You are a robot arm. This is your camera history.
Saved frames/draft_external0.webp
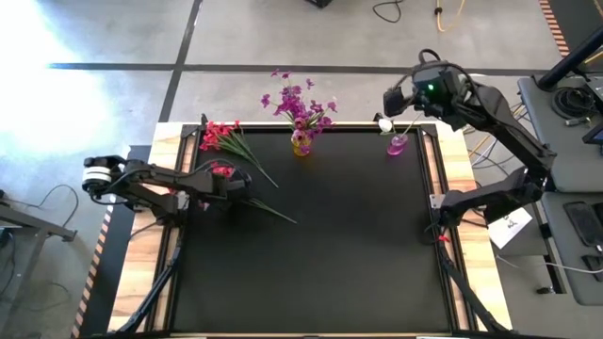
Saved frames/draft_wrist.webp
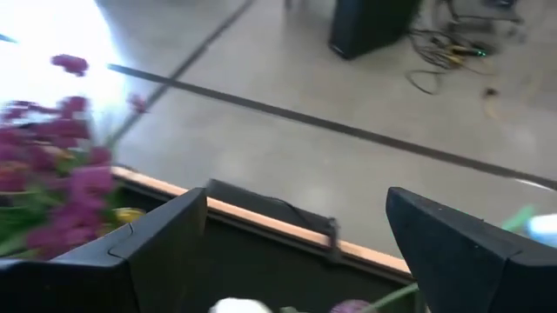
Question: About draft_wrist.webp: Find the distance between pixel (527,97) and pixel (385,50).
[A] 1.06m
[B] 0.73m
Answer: [A] 1.06m

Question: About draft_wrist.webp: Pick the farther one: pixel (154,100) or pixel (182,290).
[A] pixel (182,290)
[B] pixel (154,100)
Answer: [B] pixel (154,100)

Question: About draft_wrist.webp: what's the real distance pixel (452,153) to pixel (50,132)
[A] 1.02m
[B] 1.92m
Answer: [B] 1.92m

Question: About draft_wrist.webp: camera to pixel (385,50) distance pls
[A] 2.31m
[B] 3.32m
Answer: [A] 2.31m

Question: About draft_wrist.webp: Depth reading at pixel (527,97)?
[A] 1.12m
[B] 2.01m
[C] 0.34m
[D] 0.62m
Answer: [B] 2.01m

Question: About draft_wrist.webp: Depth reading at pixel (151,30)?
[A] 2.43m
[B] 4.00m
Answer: [A] 2.43m

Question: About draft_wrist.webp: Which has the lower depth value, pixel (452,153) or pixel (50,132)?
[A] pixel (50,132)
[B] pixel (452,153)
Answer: [A] pixel (50,132)

